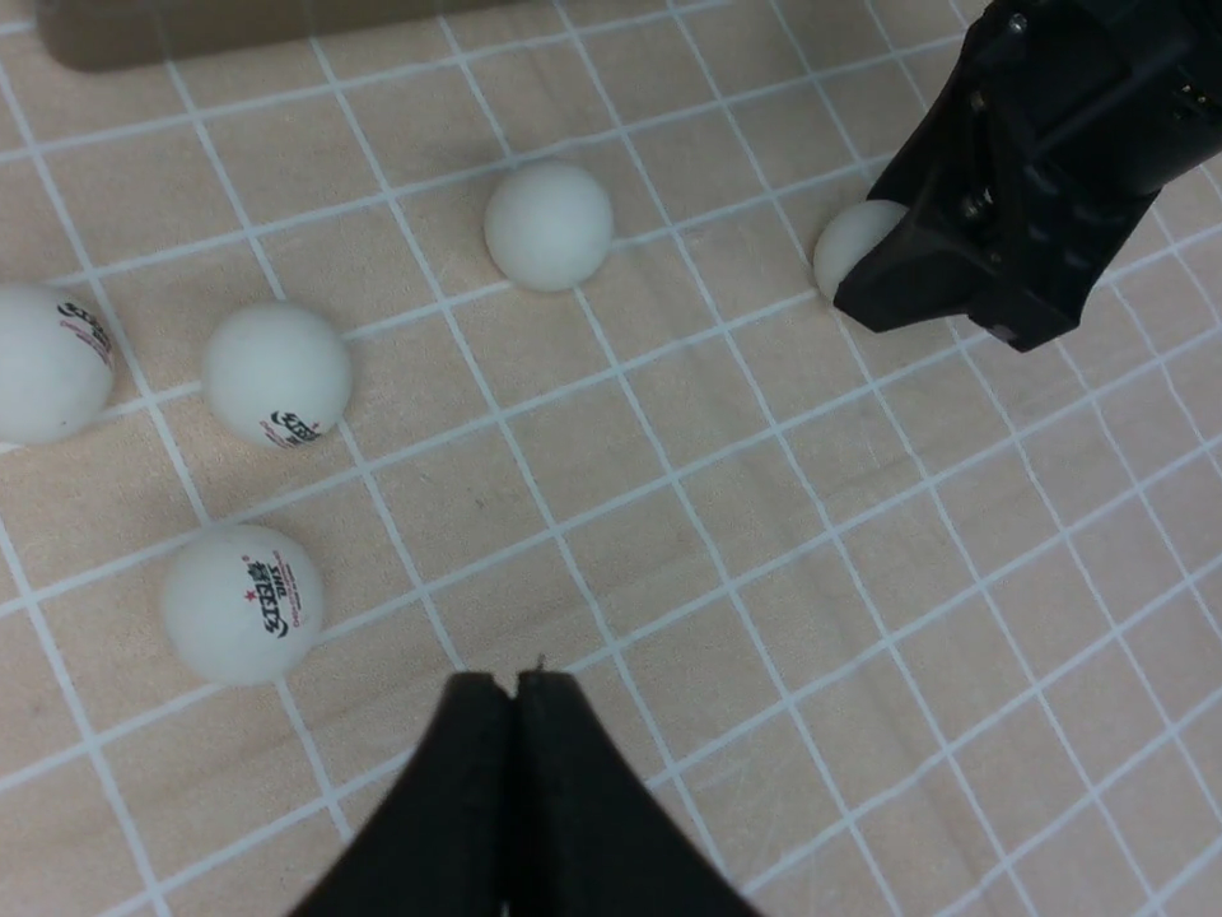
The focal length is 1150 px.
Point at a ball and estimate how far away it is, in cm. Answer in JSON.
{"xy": [24, 348], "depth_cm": 27.4}
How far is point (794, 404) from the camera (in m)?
0.406
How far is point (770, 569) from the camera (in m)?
0.381
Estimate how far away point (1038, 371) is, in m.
0.457
